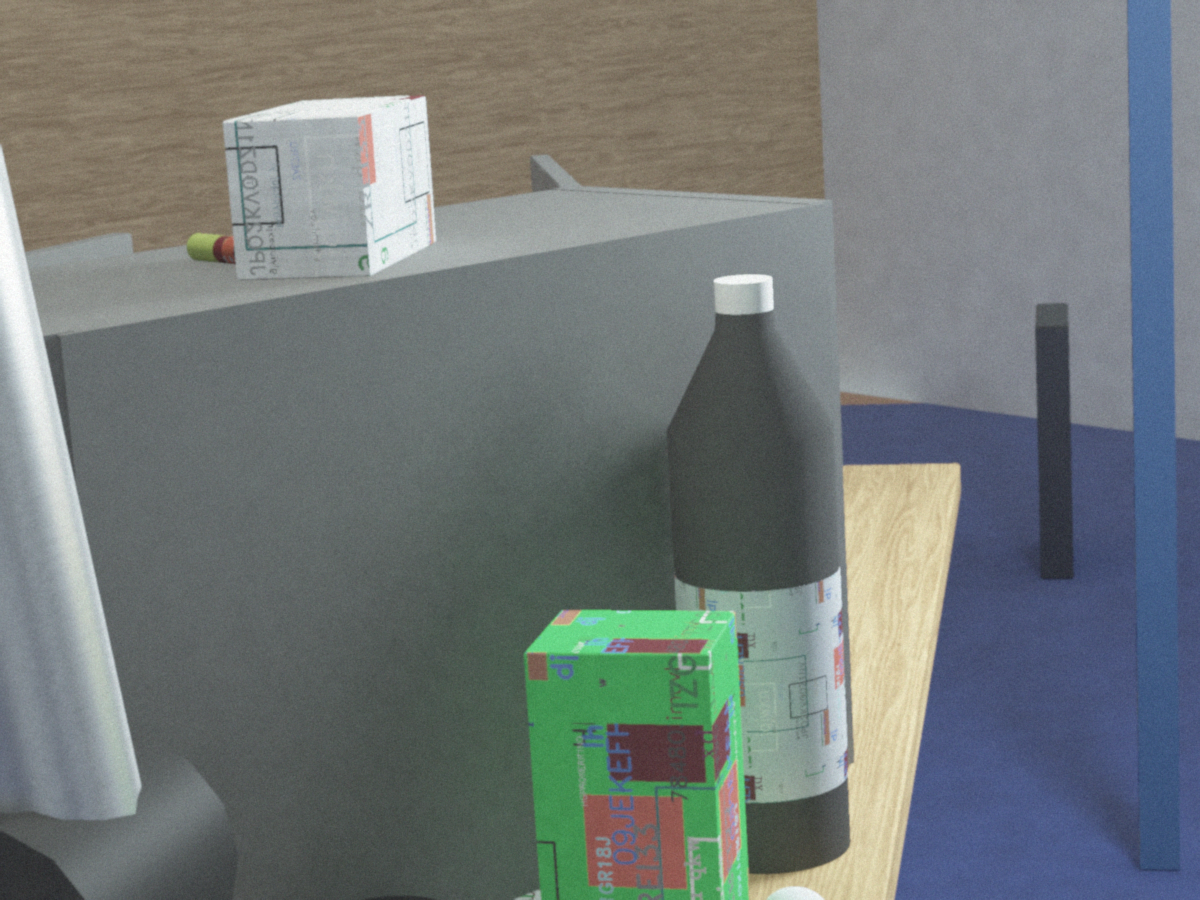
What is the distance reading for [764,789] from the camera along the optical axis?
1.279 metres

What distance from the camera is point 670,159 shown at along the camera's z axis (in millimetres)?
5431

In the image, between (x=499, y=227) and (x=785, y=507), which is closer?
(x=785, y=507)

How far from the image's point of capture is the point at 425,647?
121.7 cm

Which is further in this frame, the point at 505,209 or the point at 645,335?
the point at 505,209

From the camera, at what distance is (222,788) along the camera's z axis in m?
1.145

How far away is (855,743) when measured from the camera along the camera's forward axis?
1.486 metres

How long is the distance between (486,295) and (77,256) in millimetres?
302

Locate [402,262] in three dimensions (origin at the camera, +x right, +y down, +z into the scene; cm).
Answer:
(-10.0, -9.5, 123.1)

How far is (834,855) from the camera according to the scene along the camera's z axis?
1.302 meters

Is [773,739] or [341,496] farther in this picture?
[773,739]

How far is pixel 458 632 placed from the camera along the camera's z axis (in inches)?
48.43

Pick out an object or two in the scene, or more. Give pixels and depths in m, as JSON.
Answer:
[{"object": "bottle", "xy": [767, 571], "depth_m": 1.255}]

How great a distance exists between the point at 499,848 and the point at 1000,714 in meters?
2.274

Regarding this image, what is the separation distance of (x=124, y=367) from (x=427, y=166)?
26.4cm

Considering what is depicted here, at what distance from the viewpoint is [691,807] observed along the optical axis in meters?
1.103

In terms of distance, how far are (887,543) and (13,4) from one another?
2.843m

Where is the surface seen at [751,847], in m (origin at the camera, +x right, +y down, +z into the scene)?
(0.080, 0.210, 1.288)
